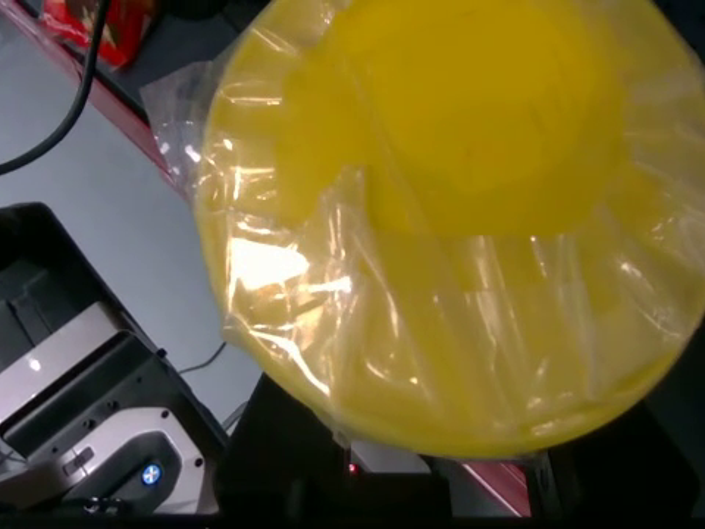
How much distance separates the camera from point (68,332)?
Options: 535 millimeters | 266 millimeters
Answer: 535 millimeters
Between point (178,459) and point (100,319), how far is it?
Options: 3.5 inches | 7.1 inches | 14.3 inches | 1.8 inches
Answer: 7.1 inches
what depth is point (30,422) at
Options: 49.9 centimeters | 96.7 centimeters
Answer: 49.9 centimeters
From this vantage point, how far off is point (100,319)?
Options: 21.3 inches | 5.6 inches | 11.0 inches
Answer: 21.3 inches
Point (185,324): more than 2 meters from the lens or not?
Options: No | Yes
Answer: No
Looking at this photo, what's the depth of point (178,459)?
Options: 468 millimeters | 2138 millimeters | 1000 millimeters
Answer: 468 millimeters
